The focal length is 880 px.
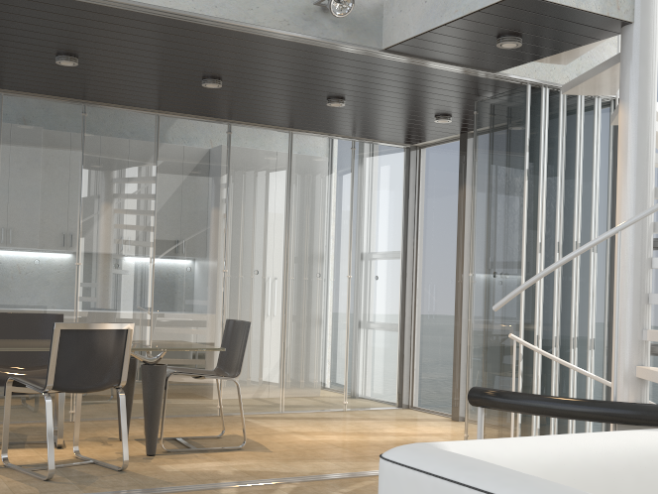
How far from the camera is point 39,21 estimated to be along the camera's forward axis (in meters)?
5.22

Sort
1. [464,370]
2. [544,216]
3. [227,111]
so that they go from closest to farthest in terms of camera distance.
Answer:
[544,216], [227,111], [464,370]

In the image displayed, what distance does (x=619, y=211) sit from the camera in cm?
496

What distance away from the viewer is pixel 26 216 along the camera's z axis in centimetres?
716

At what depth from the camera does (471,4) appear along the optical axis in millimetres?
4878

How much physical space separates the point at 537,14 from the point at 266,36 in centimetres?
159

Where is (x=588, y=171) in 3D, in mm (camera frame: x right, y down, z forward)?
(1935, -564, 6642)

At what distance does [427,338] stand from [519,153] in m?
2.97

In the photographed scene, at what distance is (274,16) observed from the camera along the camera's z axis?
17.2 ft

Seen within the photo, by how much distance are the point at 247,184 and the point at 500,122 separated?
259cm

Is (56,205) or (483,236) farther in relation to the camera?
(56,205)

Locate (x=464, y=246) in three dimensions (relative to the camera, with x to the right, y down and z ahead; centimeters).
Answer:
(126, 0, 823)

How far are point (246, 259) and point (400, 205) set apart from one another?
1.84 metres

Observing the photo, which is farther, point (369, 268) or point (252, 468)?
point (369, 268)

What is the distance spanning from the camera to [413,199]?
9.08 metres

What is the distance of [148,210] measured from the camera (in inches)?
303

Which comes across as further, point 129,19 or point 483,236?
point 483,236

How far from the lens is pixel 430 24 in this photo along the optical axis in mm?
5195

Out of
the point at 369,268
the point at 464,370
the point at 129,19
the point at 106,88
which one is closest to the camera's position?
the point at 129,19

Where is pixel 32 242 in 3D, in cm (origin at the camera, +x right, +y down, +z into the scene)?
(-244, -4, 718)

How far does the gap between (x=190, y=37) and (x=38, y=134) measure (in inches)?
93.6

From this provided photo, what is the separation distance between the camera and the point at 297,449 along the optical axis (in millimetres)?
6350

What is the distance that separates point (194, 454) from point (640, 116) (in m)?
3.58
